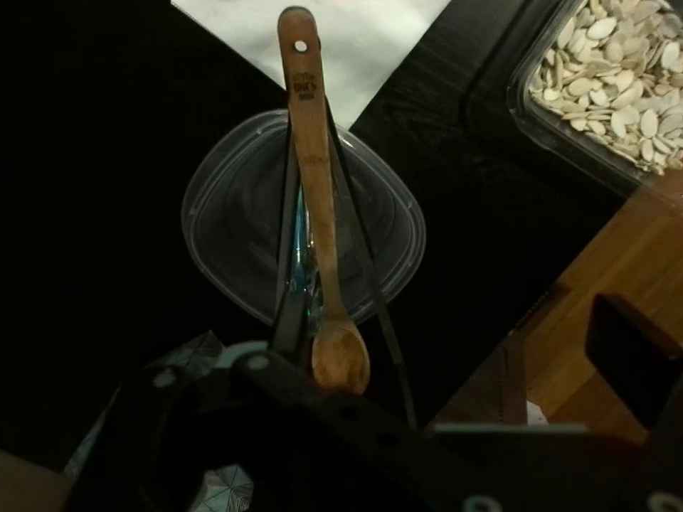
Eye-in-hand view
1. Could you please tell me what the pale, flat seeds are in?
The seeds are in a clear plastic container.
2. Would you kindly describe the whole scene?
A wooden spoon is seen from above, over a clear, rounded plastic piece on a dark table. A clear container of pale seeds sits at the upper right, and a wooden floor shows beyond the table. Dark gripper parts fill much of the bottom of the view.
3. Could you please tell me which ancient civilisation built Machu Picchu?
The Inca
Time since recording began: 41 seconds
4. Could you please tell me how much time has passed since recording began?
41 seconds
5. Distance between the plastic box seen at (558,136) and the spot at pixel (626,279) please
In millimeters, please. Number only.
1092
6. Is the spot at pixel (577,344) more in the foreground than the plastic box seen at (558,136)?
No
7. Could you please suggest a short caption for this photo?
A gripper's view of a kitchen utensil and some seeds on a dark table.
